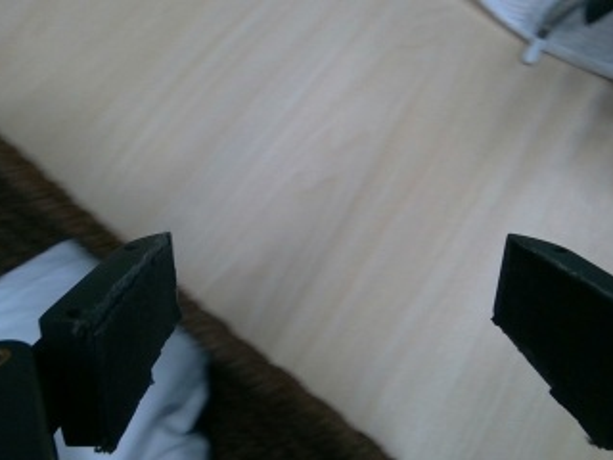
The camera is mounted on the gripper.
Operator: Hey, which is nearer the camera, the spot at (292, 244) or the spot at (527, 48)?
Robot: The spot at (292, 244).
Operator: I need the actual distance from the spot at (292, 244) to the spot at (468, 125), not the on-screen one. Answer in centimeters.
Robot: 15 cm.
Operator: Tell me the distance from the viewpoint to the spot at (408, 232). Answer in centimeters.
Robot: 27 cm.
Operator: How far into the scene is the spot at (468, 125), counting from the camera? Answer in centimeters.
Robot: 30 cm.
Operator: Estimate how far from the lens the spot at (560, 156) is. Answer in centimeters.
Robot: 29 cm.
